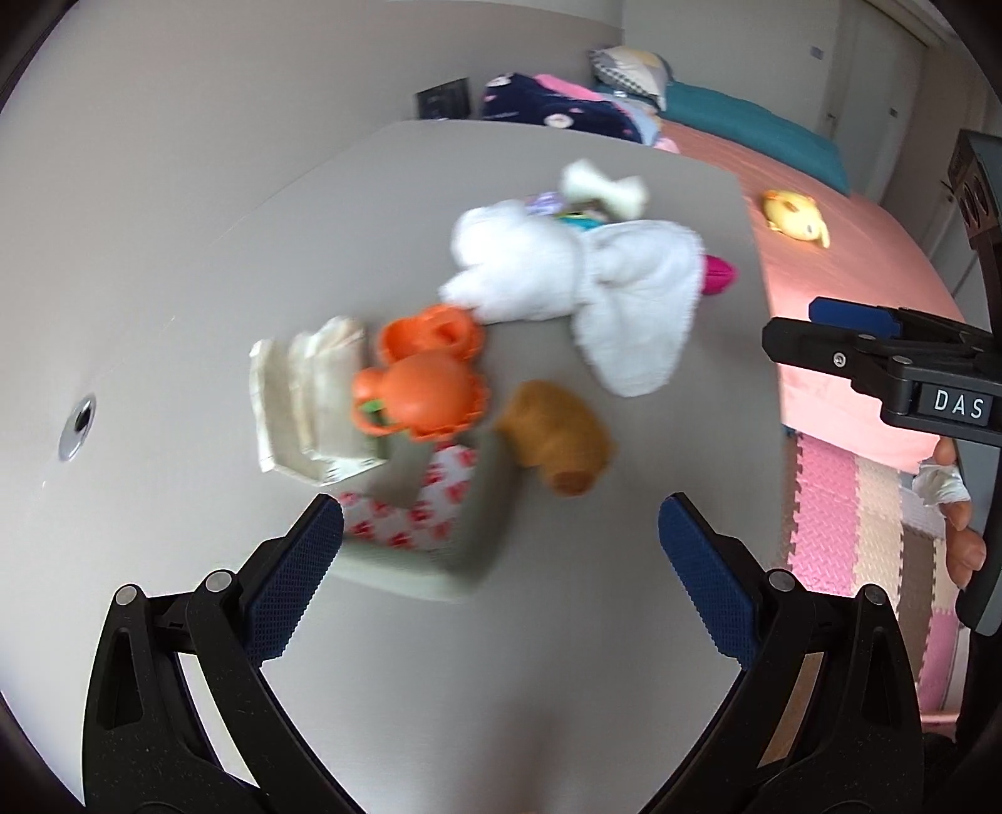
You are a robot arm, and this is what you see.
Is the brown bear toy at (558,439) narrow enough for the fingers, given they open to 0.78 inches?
no
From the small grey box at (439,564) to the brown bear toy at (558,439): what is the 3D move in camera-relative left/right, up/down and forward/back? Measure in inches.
1.5 inches to the right / 1.4 inches up / 1.0 inches forward
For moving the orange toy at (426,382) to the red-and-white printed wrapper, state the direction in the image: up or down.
down
